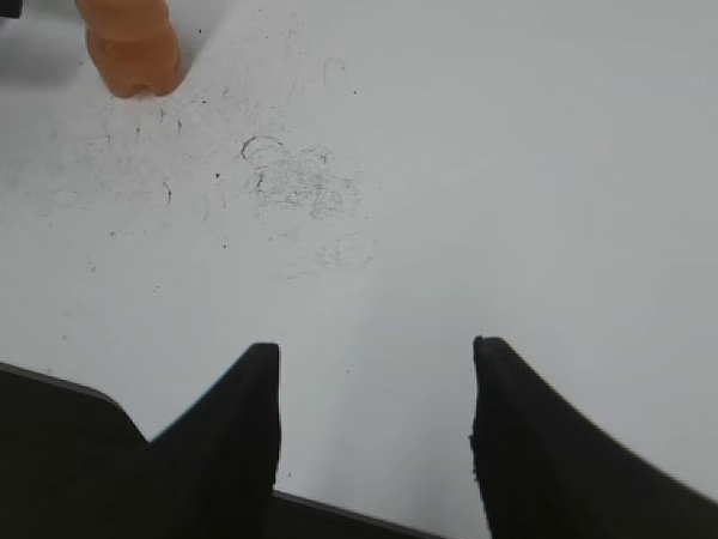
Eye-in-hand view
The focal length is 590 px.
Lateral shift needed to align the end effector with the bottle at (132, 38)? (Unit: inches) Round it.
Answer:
left by 6 in
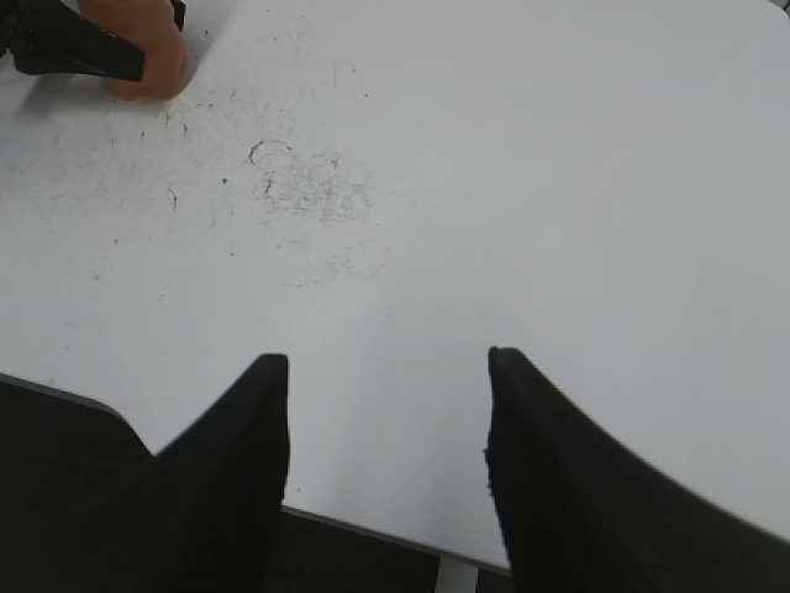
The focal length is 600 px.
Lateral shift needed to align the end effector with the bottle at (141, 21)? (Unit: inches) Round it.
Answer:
left by 6 in
